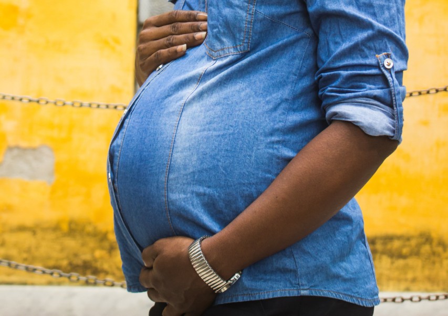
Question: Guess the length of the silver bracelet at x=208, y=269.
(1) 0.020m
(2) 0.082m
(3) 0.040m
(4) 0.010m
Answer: (2) 0.082m

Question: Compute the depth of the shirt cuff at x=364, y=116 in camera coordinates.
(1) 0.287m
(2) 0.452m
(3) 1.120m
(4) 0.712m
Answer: (3) 1.120m

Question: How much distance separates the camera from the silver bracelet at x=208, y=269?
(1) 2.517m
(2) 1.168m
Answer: (2) 1.168m

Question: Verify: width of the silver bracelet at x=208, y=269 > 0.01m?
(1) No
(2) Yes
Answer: (2) Yes

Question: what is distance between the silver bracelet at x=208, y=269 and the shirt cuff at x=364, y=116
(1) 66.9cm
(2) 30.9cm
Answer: (2) 30.9cm

